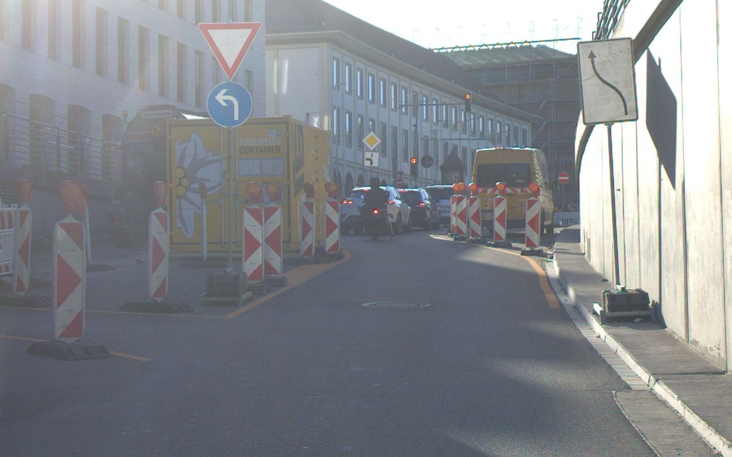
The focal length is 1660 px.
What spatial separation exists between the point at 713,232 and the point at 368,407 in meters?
3.85

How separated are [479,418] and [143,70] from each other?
188 feet

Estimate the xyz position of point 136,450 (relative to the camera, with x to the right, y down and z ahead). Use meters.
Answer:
(-1.29, 1.25, 9.41)

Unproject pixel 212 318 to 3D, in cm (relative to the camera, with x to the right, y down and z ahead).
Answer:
(-171, 100, 1858)

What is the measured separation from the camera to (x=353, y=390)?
40.3 ft

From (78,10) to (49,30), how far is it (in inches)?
107

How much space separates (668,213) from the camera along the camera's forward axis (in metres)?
16.9

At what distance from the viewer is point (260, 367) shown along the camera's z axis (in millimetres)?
13757

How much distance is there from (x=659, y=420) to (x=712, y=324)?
322 cm

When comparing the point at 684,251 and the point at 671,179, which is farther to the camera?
the point at 671,179

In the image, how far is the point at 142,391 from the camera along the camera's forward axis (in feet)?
39.6

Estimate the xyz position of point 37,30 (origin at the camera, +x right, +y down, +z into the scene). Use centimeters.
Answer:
(-1109, -666, 5605)

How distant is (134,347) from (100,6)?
159ft

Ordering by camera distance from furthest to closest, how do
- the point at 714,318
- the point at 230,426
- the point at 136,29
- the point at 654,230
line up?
the point at 136,29, the point at 654,230, the point at 714,318, the point at 230,426

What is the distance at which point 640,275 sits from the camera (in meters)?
20.4

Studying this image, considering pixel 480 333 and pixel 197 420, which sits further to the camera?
pixel 480 333

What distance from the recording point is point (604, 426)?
10.6m

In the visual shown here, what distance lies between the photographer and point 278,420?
10.7 metres

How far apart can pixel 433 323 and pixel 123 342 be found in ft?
12.7

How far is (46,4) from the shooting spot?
2265 inches

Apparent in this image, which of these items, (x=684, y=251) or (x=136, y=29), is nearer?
(x=684, y=251)

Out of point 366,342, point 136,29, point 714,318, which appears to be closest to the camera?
point 714,318

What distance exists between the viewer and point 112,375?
43.0ft
